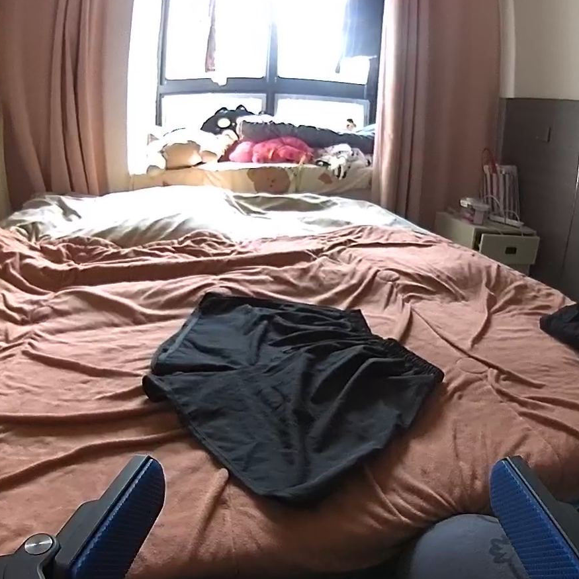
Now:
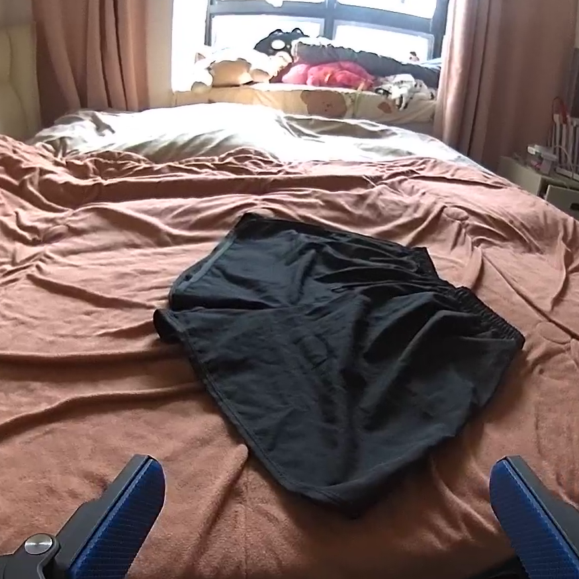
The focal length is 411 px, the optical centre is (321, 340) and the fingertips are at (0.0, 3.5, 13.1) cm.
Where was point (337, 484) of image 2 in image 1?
[295, 486]
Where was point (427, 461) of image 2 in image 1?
[362, 467]
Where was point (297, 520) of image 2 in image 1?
[269, 515]
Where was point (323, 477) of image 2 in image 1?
[285, 484]
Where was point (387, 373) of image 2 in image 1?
[329, 410]
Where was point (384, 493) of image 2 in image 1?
[330, 491]
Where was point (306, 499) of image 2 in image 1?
[274, 498]
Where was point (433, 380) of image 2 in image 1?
[366, 411]
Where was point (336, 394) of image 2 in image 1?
[291, 427]
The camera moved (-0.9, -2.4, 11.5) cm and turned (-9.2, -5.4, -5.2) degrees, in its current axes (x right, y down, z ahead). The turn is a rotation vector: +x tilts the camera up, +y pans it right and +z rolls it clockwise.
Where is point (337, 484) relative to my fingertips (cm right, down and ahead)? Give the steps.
Match in image 1: (295, 486)
Lens distortion: small
With the camera's turn undone = (295, 486) rotated by (9.2, 5.4, 5.2) degrees = (324, 414)
Parallax in y = 414 - 484 = -70 px
Pixels from centre = 414 - 340 = 74 px
Depth = (focal length * move down - pixels from centre * move ahead) / parallax = (411 * (-2.4) - 74 * 11.5) / (-70) = (-986.4 - 851) / (-70) = -1837.4 / (-70) = 26.2 cm
Right of the camera: about 1.0 cm
Down from the camera: about 9.6 cm
From the fingertips = (right, down, depth) - fingertips = (1.0, 9.6, 26.2) - (0.0, 3.5, 13.1) = (1.0, 6.1, 13.1) cm
Between the fingers? no
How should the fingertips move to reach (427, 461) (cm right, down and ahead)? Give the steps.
Match in image 1: (362, 467)
Lens distortion: small
With the camera's turn undone = (362, 467) rotated by (9.2, 5.4, 5.2) degrees = (391, 404)
Parallax in y = 404 - 461 = -57 px
Pixels from centre = 404 - 340 = 64 px
Depth = (focal length * move down - pixels from centre * move ahead) / parallax = (411 * (-2.4) - 64 * 11.5) / (-57) = (-986.4 - 736) / (-57) = -1722.4 / (-57) = 30.2 cm
Right of the camera: about 8.2 cm
Down from the camera: about 9.4 cm
From the fingertips = (right, down, depth) - fingertips = (8.2, 9.4, 30.2) - (0.0, 3.5, 13.1) = (8.2, 5.9, 17.1) cm
Between the fingers? no
